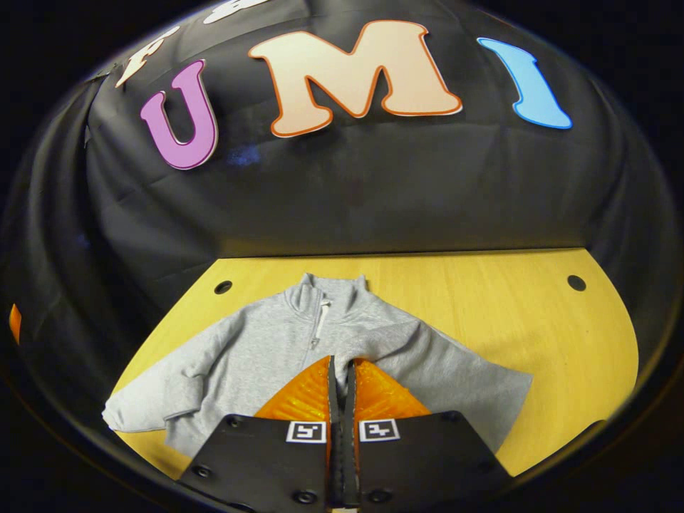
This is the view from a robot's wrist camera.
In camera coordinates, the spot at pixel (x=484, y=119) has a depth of 298 millimetres.
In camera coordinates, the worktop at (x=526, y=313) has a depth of 303 millimetres.
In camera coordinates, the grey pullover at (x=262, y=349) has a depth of 356 millimetres.
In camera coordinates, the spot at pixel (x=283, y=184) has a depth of 467 millimetres.
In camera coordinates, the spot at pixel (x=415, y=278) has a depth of 462 millimetres.
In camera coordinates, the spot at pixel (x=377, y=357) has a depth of 143 millimetres.
